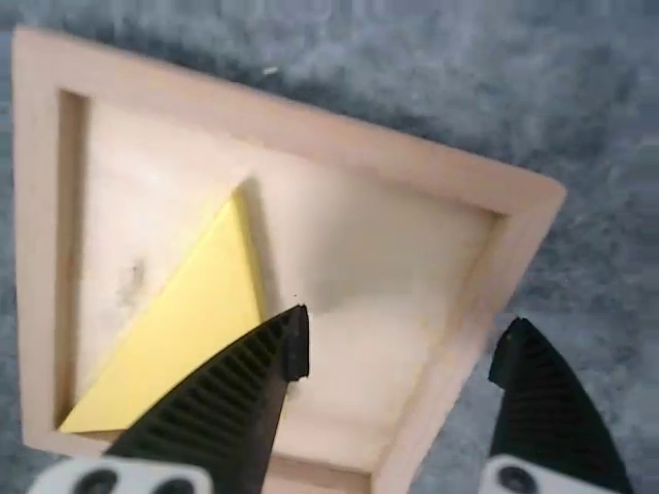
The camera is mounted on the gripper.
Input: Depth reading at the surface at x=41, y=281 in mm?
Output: 120 mm.
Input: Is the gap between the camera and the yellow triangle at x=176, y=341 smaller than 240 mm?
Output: Yes.
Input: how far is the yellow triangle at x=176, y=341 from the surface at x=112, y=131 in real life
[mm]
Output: 60 mm.
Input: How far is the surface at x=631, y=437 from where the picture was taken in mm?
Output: 152 mm.
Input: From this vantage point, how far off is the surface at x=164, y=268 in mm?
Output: 127 mm.
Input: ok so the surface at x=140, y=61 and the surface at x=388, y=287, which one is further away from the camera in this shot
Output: The surface at x=388, y=287.
